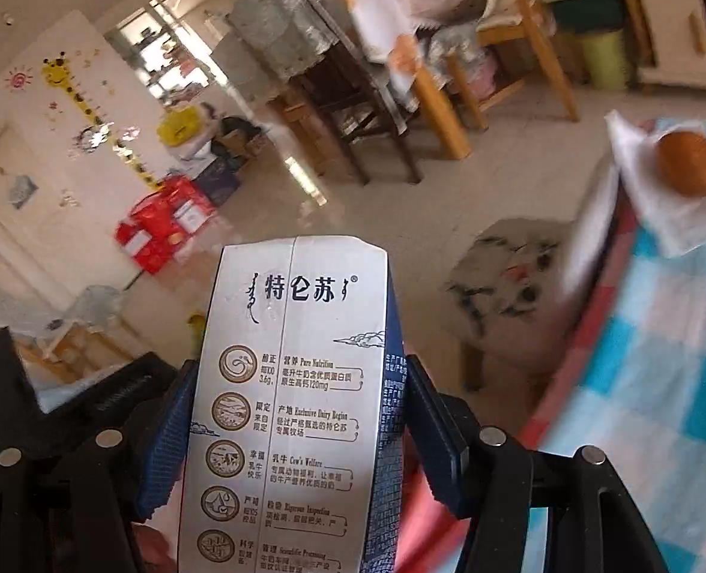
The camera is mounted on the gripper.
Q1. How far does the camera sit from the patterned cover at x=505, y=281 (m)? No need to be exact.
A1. The distance between the lens and the patterned cover at x=505, y=281 is 0.51m.

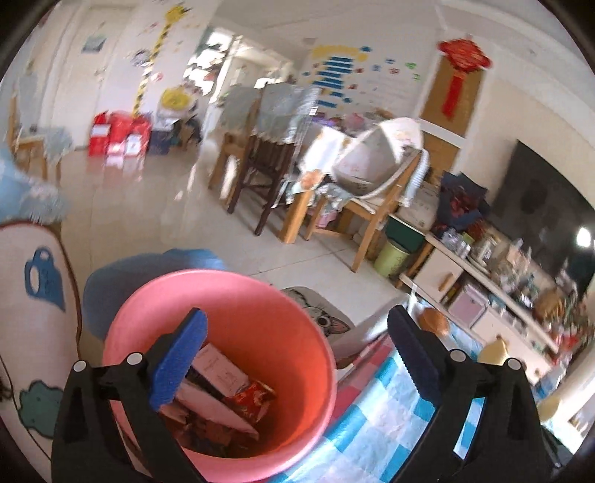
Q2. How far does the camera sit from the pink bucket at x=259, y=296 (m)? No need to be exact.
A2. The distance between the lens and the pink bucket at x=259, y=296 is 0.26m.

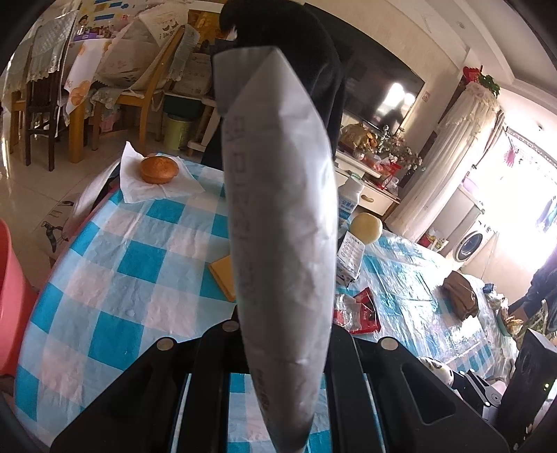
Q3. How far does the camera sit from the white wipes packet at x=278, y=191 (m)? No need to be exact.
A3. The distance between the lens and the white wipes packet at x=278, y=191 is 0.04m.

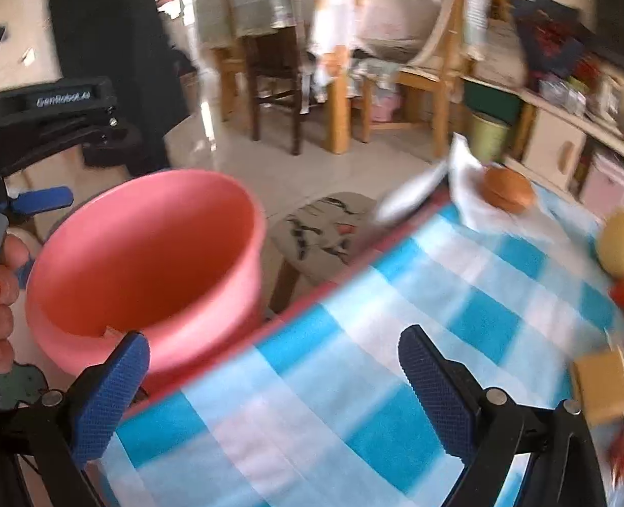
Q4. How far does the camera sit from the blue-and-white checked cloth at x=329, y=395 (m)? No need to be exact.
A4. The distance between the lens and the blue-and-white checked cloth at x=329, y=395 is 0.18m.

